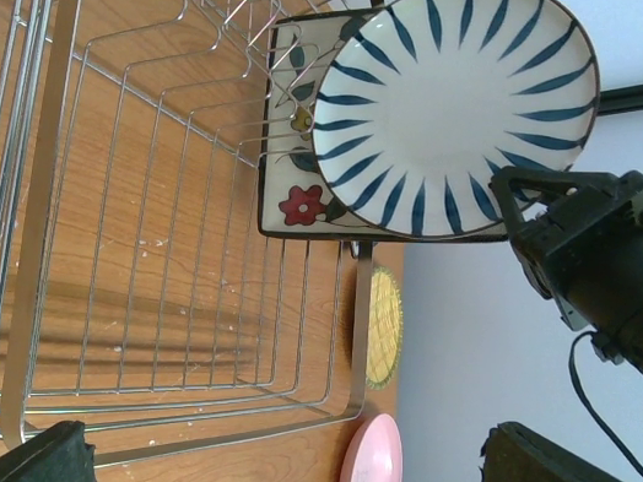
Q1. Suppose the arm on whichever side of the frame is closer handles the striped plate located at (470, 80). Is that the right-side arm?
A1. Yes.

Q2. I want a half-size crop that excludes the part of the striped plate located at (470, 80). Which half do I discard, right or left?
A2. Right.

